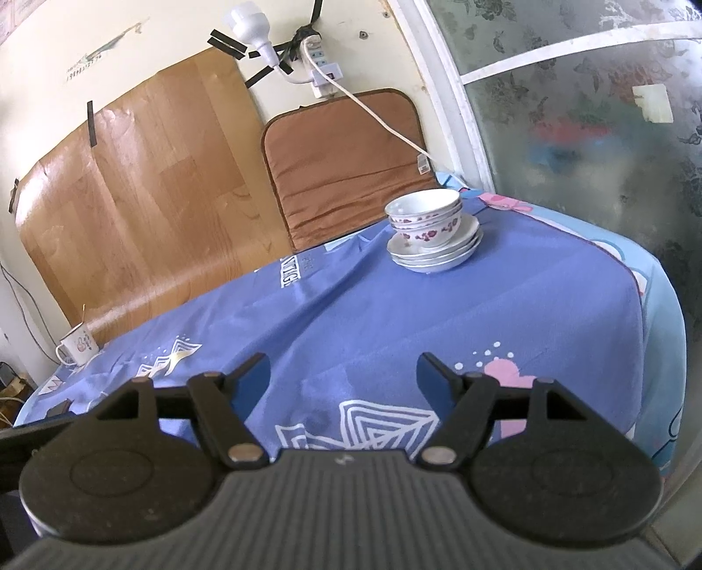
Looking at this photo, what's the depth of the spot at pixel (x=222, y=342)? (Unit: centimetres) 41.1 cm
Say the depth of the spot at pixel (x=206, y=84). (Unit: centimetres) 60.7 cm
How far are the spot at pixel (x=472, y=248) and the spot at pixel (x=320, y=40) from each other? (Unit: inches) 22.9 in
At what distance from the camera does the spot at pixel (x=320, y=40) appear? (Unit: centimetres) 58.5 cm
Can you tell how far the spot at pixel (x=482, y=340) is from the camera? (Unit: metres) 0.249 m
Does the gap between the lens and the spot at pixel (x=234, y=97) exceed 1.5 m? no
